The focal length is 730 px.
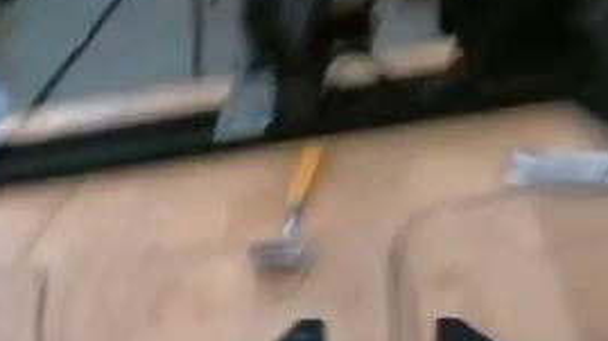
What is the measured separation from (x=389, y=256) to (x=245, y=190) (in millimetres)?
170

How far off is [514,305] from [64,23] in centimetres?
379.8

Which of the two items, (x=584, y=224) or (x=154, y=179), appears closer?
(x=584, y=224)

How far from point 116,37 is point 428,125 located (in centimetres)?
313.5

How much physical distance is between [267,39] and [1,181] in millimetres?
315

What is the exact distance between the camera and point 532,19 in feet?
0.757

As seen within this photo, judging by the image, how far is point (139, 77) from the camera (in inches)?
119.60

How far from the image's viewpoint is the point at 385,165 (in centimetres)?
63.0

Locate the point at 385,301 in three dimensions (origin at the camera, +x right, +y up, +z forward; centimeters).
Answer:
(5.4, -8.8, 48.3)

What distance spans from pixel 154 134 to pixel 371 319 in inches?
14.09

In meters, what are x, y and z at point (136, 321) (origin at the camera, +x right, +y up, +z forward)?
(-0.120, -0.109, 0.519)

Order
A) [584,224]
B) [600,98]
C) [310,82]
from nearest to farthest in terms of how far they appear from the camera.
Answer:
[600,98] → [584,224] → [310,82]

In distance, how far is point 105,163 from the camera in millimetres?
718

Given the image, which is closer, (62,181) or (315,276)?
(315,276)

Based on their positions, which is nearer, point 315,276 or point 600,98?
point 600,98

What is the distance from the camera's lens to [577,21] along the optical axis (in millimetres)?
232

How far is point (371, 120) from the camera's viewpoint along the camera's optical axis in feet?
2.233

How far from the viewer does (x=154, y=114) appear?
78.6 cm

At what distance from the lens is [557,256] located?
486 millimetres

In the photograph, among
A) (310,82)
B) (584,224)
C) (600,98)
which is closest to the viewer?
(600,98)

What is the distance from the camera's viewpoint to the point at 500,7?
0.744 feet

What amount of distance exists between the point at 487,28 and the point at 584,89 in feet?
0.116

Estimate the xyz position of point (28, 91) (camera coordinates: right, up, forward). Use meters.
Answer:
(-1.179, 0.334, 3.170)
